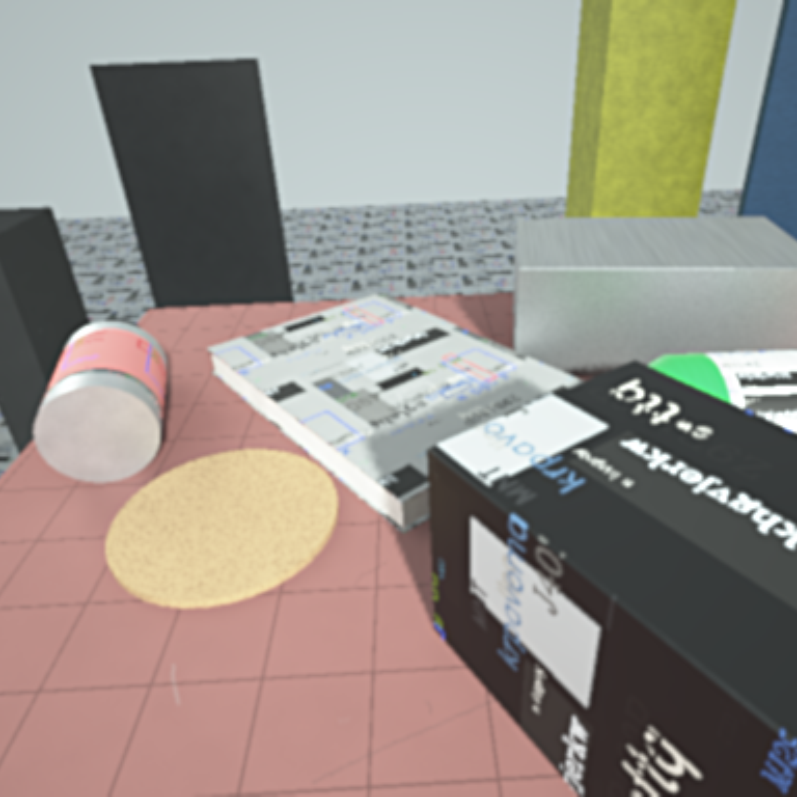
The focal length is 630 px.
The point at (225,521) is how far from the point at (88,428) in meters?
0.087
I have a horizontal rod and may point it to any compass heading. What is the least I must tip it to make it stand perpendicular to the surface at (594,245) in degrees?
90
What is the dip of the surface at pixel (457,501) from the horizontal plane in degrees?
90
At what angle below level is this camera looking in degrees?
30
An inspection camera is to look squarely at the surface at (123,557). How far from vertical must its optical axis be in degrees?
0
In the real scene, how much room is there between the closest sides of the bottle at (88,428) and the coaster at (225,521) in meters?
0.011
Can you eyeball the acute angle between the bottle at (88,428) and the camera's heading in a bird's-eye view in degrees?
14
